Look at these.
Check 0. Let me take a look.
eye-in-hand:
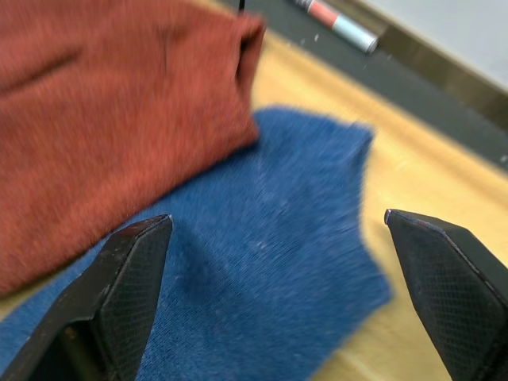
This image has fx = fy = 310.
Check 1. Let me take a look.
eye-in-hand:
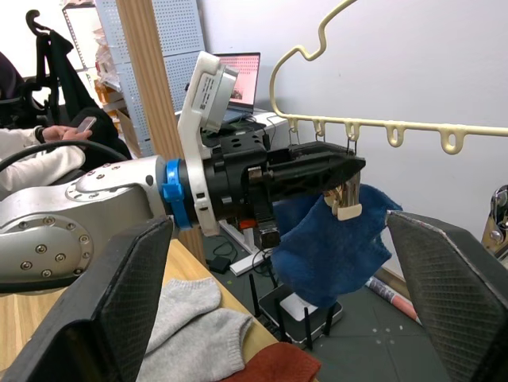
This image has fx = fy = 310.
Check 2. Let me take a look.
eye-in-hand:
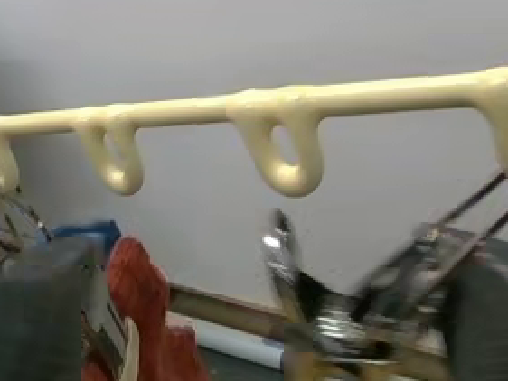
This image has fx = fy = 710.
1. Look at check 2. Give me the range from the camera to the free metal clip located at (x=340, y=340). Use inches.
From the lens, the free metal clip located at (x=340, y=340) is about 4.0 inches away.
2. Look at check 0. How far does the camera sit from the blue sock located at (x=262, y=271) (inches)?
Looking through the camera, the blue sock located at (x=262, y=271) is about 4.3 inches away.
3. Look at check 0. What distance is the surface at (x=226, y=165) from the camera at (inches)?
Relative to the camera, the surface at (x=226, y=165) sits at a depth of 5.1 inches.
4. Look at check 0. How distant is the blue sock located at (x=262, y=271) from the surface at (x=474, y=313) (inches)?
The Euclidean distance from the surface at (x=474, y=313) to the blue sock located at (x=262, y=271) measures 2.5 inches.
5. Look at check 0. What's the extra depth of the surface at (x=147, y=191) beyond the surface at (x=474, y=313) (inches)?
From the viewpoint, the surface at (x=147, y=191) is farther than the surface at (x=474, y=313) by approximately 2.2 inches.
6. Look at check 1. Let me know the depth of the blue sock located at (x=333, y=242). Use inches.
The distance between the camera and the blue sock located at (x=333, y=242) comes out to 10.4 inches.
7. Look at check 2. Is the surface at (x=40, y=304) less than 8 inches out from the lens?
Yes.
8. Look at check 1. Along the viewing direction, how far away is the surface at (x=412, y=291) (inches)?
The range from the camera to the surface at (x=412, y=291) is 3.6 inches.
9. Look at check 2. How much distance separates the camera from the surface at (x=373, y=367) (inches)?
Seen from the camera, the surface at (x=373, y=367) lies at a depth of 4.0 inches.
